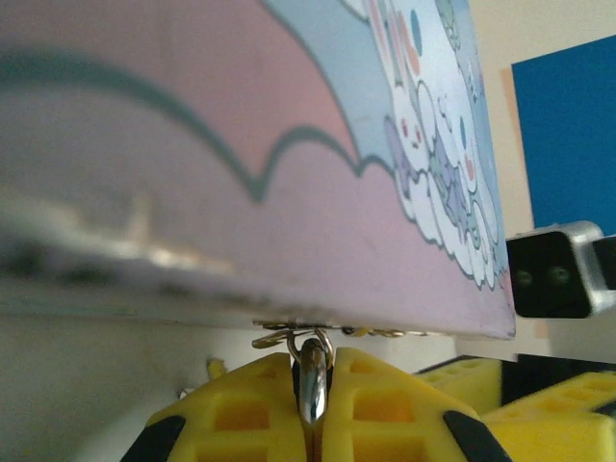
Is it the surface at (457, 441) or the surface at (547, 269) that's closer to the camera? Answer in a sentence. Between the surface at (547, 269) and the surface at (457, 441), the nearer to the camera turns out to be the surface at (457, 441).
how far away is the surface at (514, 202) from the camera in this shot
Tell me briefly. The surface at (514, 202) sits 56.0 cm from the camera.
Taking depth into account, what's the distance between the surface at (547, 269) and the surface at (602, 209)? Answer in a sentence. The real-world distance between the surface at (547, 269) and the surface at (602, 209) is approximately 44.7 cm.
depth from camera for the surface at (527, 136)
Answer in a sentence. From the viewpoint of this photo, the surface at (527, 136) is 54.9 cm away.
